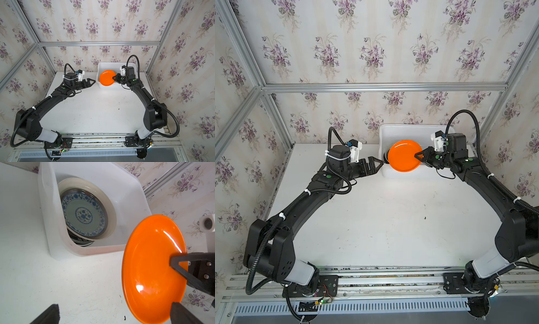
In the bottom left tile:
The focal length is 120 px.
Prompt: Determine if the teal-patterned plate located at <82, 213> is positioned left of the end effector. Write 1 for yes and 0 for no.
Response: 1

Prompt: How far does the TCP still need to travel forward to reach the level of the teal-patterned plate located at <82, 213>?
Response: 29.0 centimeters

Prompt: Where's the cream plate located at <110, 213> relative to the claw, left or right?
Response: left

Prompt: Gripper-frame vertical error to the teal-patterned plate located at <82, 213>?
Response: up: 0.7 centimeters

